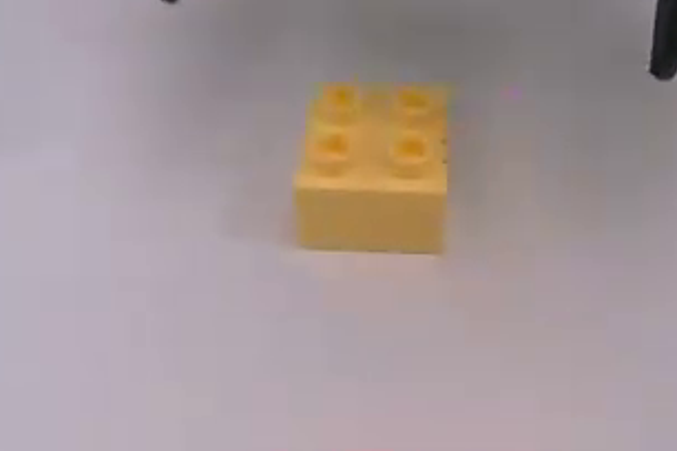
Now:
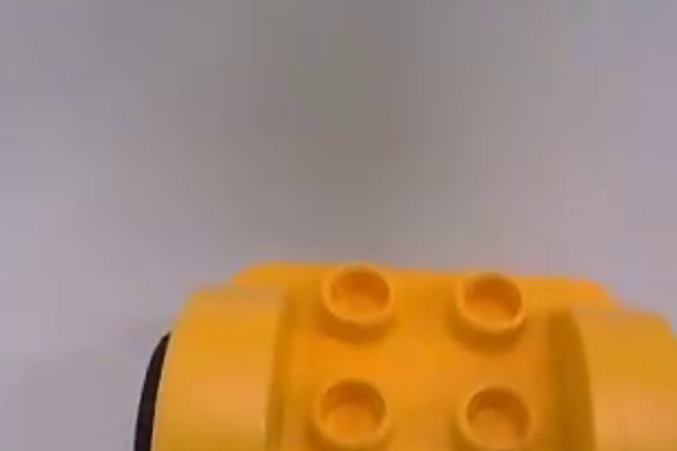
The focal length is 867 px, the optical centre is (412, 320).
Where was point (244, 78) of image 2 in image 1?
[258, 272]
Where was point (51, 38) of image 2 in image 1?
[95, 245]
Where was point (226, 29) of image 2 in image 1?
[241, 226]
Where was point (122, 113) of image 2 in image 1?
[157, 313]
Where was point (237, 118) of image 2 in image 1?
[254, 310]
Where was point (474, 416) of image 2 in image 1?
out of view
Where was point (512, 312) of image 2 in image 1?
out of view
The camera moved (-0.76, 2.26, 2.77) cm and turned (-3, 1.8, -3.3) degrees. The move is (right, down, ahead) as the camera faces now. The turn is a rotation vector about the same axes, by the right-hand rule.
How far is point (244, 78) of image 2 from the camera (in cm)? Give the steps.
Same point in image 1: (258, 272)
Lens distortion: small
With the camera's turn undone = (258, 272) rotated by (3, -1.8, 3.3) degrees = (233, 216)
Shift in y = 216 - 78 = 138 px
Pixels from centre = 216 - 320 = -104 px
Depth = (focal length * move down - pixels from centre * move ahead) / shift = (867 * 2.26 - (-104) * 2.77) / 138 = (1959.42 - (-288.08)) / 138 = 2247.5 / 138 = 16.3 cm
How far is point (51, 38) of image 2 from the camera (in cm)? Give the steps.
Same point in image 1: (95, 245)
Lens distortion: small
With the camera's turn undone = (95, 245) rotated by (3, -1.8, 3.3) degrees = (68, 179)
Shift in y = 179 - 38 = 141 px
Pixels from centre = 179 - 320 = -141 px
Depth = (focal length * move down - pixels from centre * move ahead) / shift = (867 * 2.26 - (-141) * 2.77) / 141 = (1959.42 - (-390.57)) / 141 = 2349.99 / 141 = 16.7 cm
